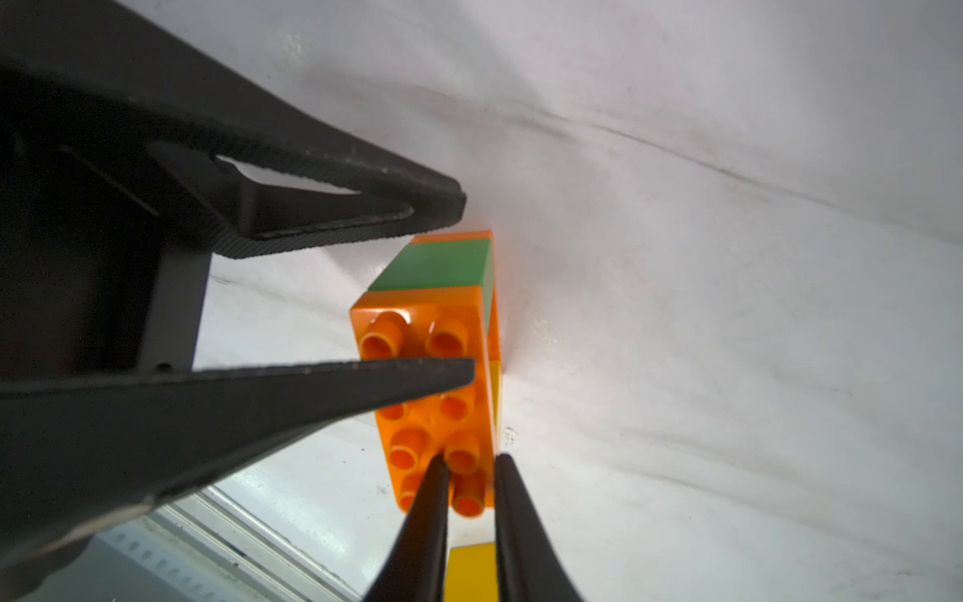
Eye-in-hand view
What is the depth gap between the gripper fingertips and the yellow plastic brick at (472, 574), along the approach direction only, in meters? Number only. 0.040
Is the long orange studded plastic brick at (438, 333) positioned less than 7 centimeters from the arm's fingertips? Yes
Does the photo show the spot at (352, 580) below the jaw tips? Yes
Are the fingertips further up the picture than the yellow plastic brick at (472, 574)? Yes
